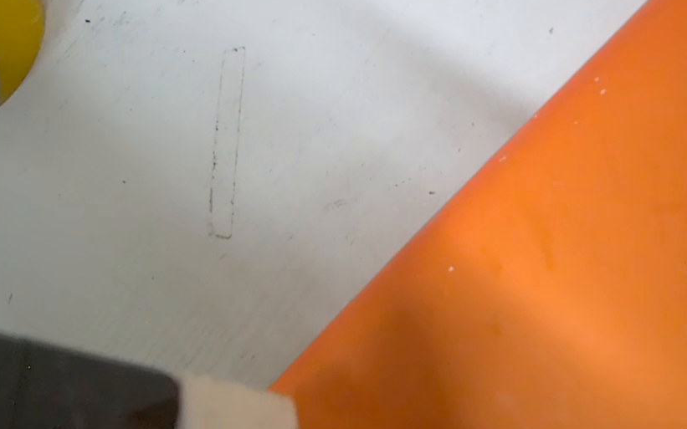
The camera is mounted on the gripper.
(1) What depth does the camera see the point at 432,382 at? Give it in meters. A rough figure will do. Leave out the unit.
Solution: 0.11
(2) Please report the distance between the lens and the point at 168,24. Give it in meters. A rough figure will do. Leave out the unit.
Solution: 0.31
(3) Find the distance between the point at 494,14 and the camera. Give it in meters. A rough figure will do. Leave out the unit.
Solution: 0.22
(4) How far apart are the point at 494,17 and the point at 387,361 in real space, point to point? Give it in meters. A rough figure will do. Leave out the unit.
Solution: 0.16
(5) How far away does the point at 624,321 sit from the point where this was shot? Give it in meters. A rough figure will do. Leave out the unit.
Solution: 0.09
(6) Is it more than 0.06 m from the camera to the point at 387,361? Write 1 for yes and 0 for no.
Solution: 1
